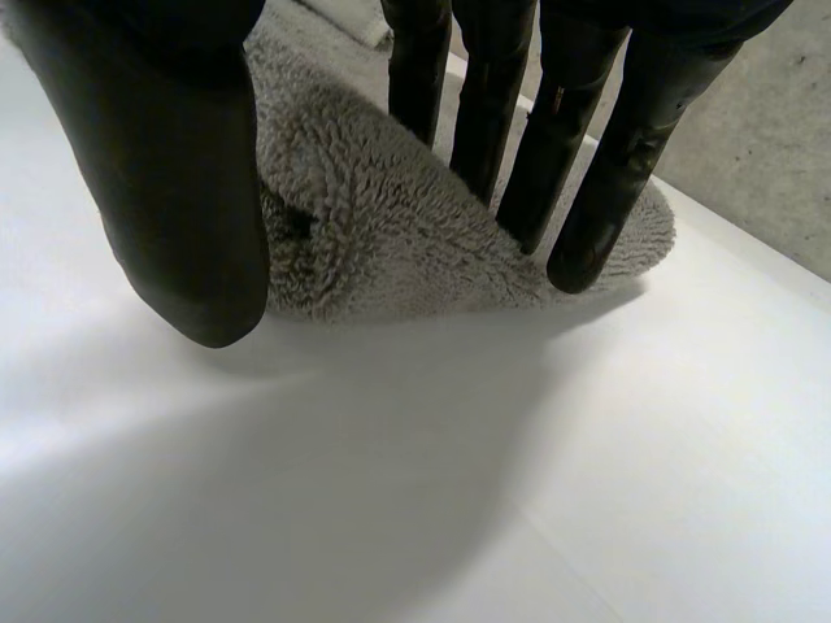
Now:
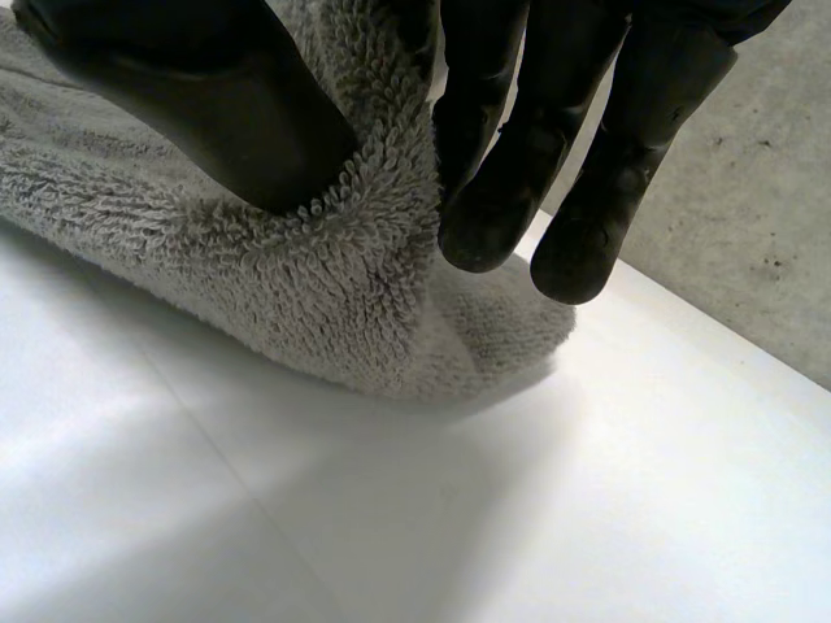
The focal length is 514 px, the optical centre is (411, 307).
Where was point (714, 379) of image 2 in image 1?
[783, 306]
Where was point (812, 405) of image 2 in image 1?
out of view
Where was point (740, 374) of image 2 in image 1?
[809, 304]
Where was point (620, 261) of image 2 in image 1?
[680, 194]
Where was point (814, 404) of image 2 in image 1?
out of view
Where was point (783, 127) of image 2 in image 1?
out of view
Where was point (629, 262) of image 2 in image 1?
[690, 195]
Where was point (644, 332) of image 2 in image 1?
[710, 259]
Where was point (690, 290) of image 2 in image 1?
[755, 222]
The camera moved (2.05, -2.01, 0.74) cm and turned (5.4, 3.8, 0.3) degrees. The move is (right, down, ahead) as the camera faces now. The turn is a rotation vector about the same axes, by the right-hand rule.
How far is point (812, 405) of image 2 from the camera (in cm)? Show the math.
Same point in image 1: out of view, so can't triangulate
Depth by eye: about 42.5 cm
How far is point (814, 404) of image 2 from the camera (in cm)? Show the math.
Same point in image 1: out of view, so can't triangulate
Depth by eye: about 43.2 cm
